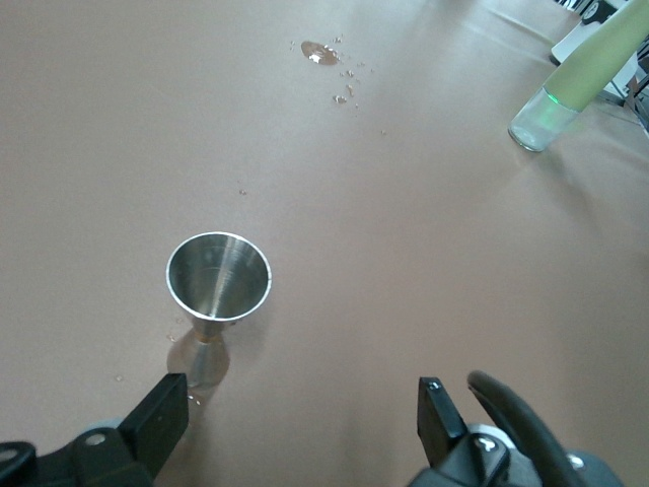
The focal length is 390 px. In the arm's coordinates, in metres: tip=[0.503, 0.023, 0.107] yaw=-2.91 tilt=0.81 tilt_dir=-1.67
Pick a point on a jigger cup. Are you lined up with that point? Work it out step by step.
Jigger cup: at (219, 279)
Where the gripper would land, going straight down: (255, 451)
Offset right in the picture ≈ -0.042 m
Offset up in the picture ≈ 0.069 m
Picture right, in the arm's axes = (cos(yaw), sin(yaw)) = (cos(-2.91), sin(-2.91)) = (-0.973, -0.230)
Picture up, in the arm's axes = (-sin(yaw), cos(yaw)) = (0.230, -0.973)
Move = offset right × picture right + offset up × picture up = -0.042 × (-0.973, -0.230) + 0.069 × (0.230, -0.973) = (0.057, -0.057) m
Target = tip + move = (0.503, 0.023) + (0.057, -0.057) = (0.560, -0.034) m
Length of the move = √(0.057² + (-0.057)²) = 0.081 m
Lined up (within 0.02 m)? 0.081 ≥ 0.02, so no
